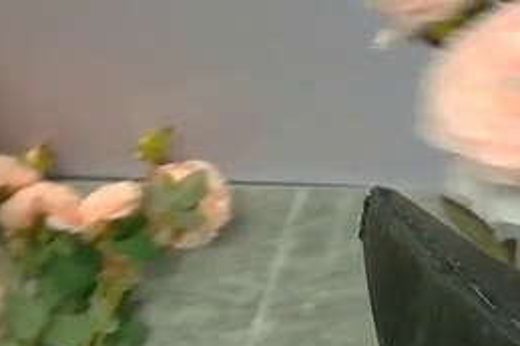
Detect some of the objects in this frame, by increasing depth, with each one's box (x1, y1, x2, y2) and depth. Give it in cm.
1. pink artificial flower: [80, 181, 143, 237]; 67.3 cm
2. pink artificial flower: [153, 159, 233, 249]; 68.6 cm

